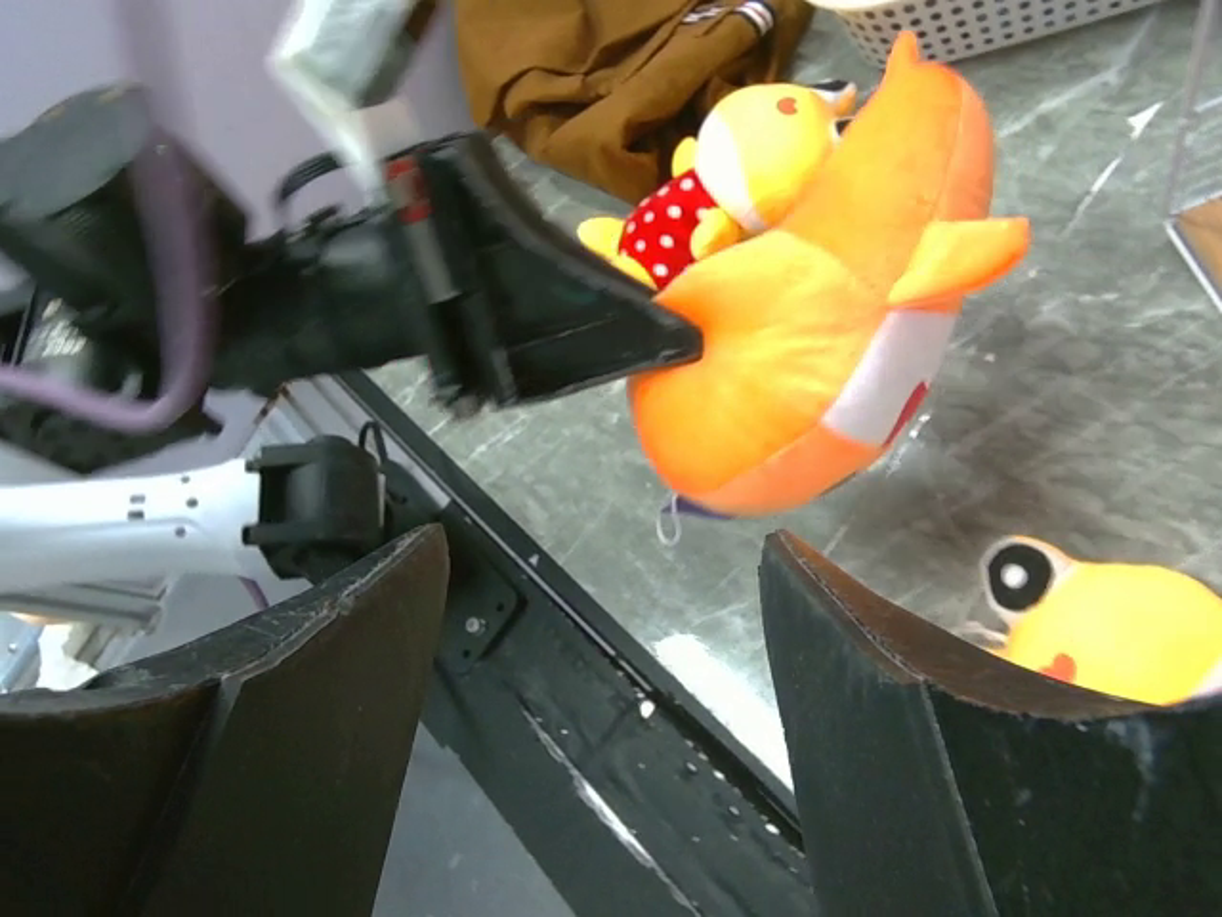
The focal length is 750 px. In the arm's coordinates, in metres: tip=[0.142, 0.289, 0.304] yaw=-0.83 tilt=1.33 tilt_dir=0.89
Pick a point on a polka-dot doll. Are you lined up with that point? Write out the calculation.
Polka-dot doll: pixel (766, 138)
Where the gripper would land if lowered straight down: (916, 693)
Error right in the picture ≈ -0.021 m
Error up in the picture ≈ 0.304 m
Picture right, in the arm's axes = (cos(yaw), sin(yaw)) = (cos(-0.83), sin(-0.83)) = (0.675, -0.738)
Picture up, in the arm's axes = (-sin(yaw), cos(yaw)) = (0.738, 0.675)
Move = error right * picture right + error up * picture up = -0.021 * (0.675, -0.738) + 0.304 * (0.738, 0.675) = (0.210, 0.221) m
Target = tip + move = (0.142, 0.289) + (0.210, 0.221) = (0.352, 0.510) m
Length of the move = sqrt(0.210^2 + 0.221^2) = 0.305 m
Lined up (within 0.02 m)? 0.305 >= 0.02, so no
